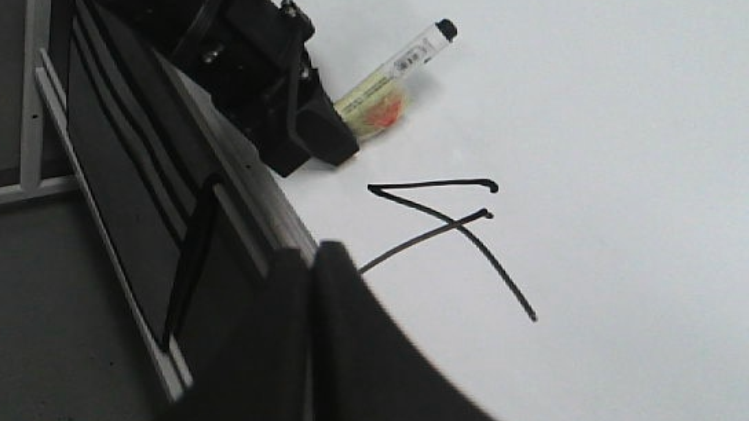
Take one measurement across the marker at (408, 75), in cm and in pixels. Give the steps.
Physical size ~ 8.5 cm
Opposite edges: (349, 126), (453, 38)
Apparent size = sqrt((453 - 349)**2 + (126 - 38)**2) = 136 px
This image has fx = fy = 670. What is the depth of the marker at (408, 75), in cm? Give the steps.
Depth = focal length * physical size / apparent size = 670 * 8.5 / 136 = 41.9 cm
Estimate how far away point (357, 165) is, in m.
0.434
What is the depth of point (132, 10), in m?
0.325
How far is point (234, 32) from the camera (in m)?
0.340
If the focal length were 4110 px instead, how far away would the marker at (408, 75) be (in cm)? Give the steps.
Depth = focal length * physical size / apparent size = 4110 * 8.5 / 136 = 256.9 cm
